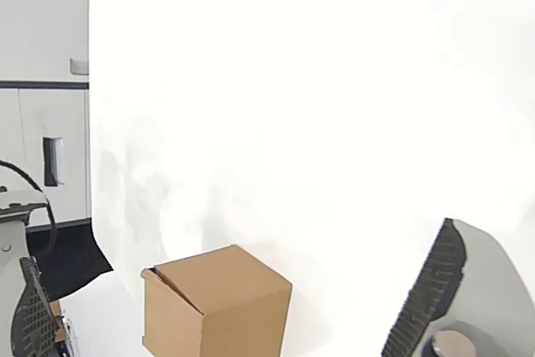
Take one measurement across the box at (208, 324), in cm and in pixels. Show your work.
Actual size ≈ 12.8 cm
Opposite edges: (143, 342), (289, 302)
Apparent size = √((289 − 143)² + (342 − 302)²) = 151 px
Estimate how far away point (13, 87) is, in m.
0.800
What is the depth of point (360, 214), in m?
0.245
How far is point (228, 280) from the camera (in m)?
0.306
